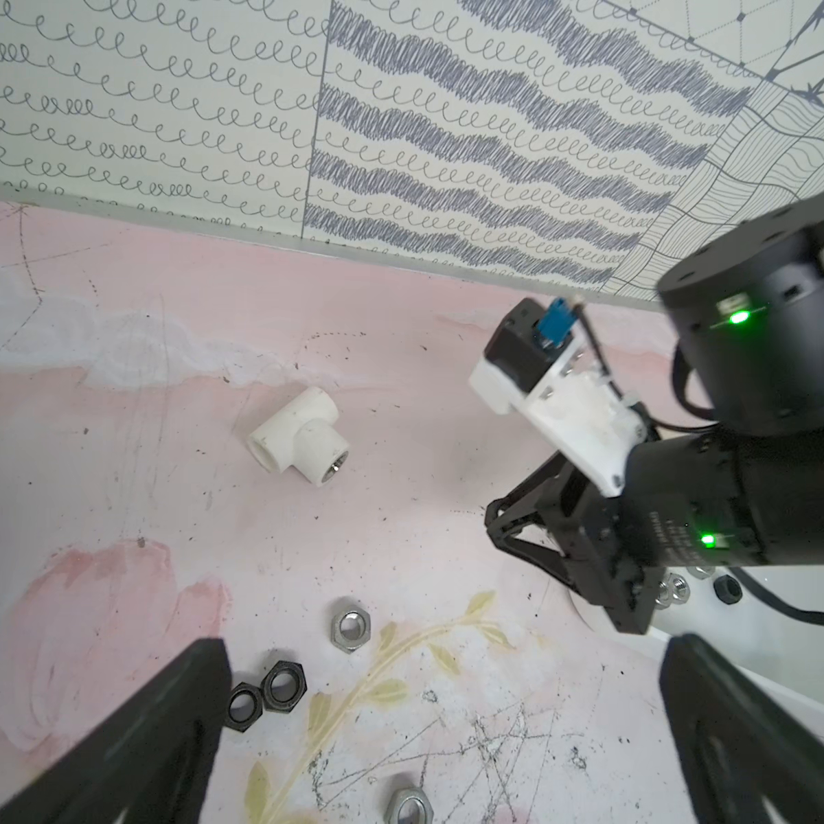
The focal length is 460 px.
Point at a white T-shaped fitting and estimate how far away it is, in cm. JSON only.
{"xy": [296, 439], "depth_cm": 32.9}
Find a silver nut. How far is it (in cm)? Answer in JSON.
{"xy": [351, 625], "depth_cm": 30.1}
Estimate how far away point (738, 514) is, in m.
0.177
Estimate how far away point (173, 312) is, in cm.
38.3
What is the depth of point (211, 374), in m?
0.364
